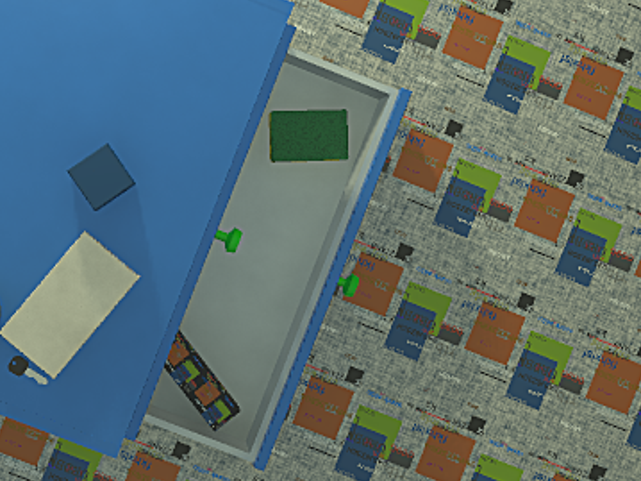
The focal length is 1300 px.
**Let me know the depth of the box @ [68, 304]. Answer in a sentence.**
The camera is 1.28 metres from the box @ [68, 304].

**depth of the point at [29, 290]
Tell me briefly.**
1.30 metres.

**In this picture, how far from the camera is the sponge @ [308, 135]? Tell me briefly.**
About 1.53 metres from the camera.

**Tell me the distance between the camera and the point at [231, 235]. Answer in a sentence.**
Its depth is about 1.37 metres.

